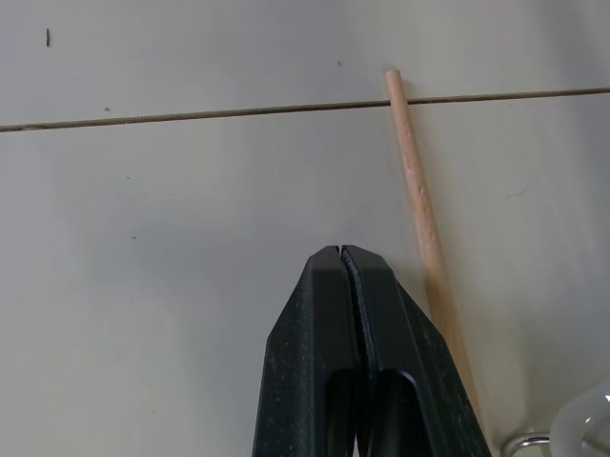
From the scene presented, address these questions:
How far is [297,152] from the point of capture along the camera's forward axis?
112 millimetres

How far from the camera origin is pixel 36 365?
0.295 ft

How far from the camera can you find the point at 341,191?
0.11 m

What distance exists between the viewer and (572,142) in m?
0.13

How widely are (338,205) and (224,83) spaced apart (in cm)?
5.1

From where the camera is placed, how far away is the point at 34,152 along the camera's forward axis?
101mm

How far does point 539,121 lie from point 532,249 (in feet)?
0.15

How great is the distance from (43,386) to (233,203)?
64mm

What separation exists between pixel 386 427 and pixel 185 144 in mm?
87

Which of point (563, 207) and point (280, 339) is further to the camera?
point (563, 207)

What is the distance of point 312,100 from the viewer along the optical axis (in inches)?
4.60

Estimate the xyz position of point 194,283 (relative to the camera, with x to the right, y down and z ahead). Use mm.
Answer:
(-29, 14, 99)

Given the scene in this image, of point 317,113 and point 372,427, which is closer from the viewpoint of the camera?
point 372,427

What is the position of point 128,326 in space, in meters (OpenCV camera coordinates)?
(-0.045, 0.024, 0.094)

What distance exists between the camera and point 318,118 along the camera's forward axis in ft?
0.38

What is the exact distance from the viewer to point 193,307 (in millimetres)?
97

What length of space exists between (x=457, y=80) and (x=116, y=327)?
129 mm

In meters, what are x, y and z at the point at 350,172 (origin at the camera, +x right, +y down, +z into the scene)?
(0.014, -0.017, 0.114)

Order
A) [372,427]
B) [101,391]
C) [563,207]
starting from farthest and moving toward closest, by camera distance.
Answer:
[563,207] > [101,391] > [372,427]

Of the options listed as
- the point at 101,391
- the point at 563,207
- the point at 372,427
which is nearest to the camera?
the point at 372,427

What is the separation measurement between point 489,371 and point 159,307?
3.61 inches

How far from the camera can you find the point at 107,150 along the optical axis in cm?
10.4
